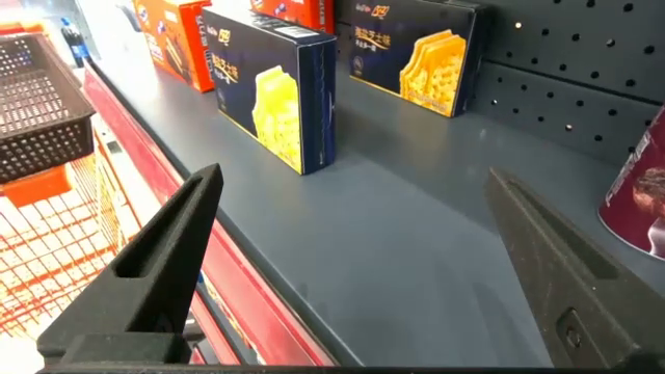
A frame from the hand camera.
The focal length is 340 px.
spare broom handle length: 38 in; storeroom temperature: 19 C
**Question:** How far back from the lens is pixel (416, 106)?
**Answer:** Close to 0.490 m.

**Question:** Which of the two, pixel (633, 322) or the grey shelf board at (417, 259), is further from the camera?
**Answer:** The more distant is the grey shelf board at (417, 259).

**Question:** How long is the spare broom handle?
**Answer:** The spare broom handle is 38 in long.

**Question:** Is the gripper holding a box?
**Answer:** No, the gripper's jaws are open and empty.

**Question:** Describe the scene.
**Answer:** Two black gripper jaws reach over a dark grey shelf with a red front edge. Dark blue and orange-red boxes stand toward the back, some with pictures of yellow crackers, and a dark red container is on the right. An orange wire cart and a dark basket are on the left.

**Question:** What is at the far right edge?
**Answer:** A dark red cylindrical container

